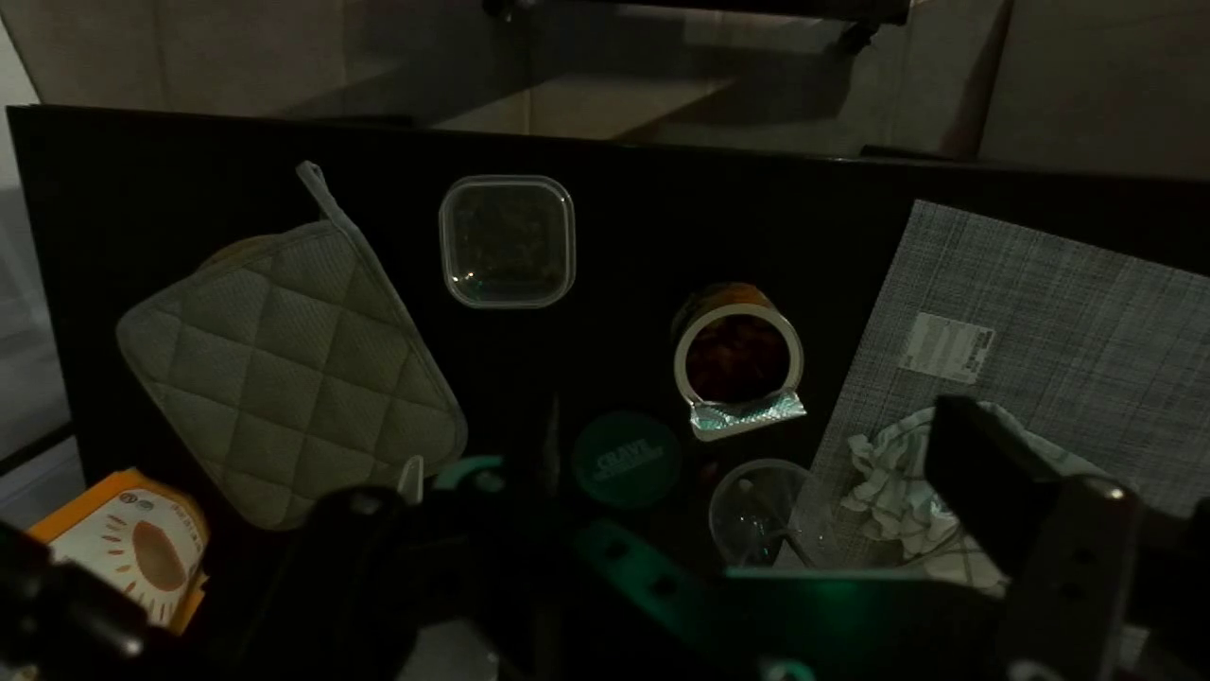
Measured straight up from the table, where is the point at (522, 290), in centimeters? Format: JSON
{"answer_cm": 1.8}
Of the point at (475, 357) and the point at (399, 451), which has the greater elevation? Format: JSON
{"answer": "point at (399, 451)"}
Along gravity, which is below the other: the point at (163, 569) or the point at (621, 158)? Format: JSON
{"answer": "point at (621, 158)"}
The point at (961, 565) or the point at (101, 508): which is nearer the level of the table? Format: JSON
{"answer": "point at (961, 565)"}
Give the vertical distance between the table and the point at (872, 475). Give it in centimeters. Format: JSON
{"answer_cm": 1.6}
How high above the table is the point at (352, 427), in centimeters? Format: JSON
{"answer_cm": 1.8}
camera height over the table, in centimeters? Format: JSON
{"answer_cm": 49.2}
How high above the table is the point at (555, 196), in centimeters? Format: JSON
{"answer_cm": 2.6}
